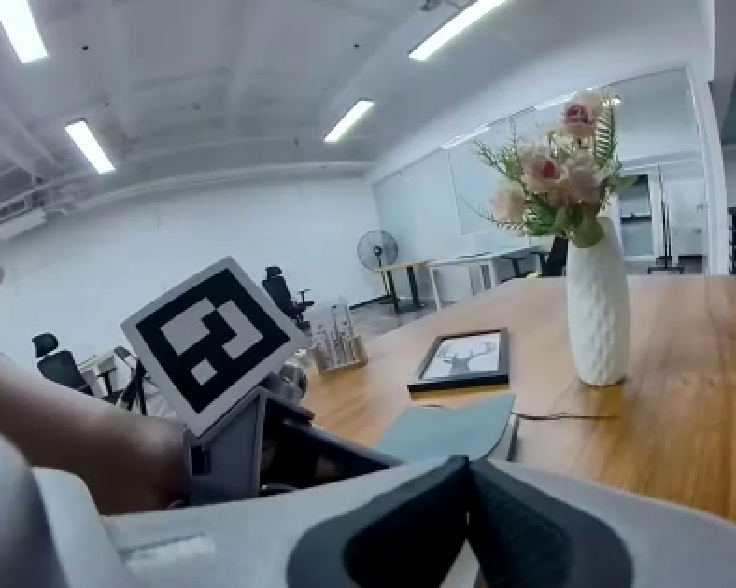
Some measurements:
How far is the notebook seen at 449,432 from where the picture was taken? approx. 27.2 centimetres
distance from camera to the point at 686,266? approx. 231.7 centimetres
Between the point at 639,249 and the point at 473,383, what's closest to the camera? the point at 473,383
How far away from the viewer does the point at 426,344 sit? approx. 59.4 centimetres
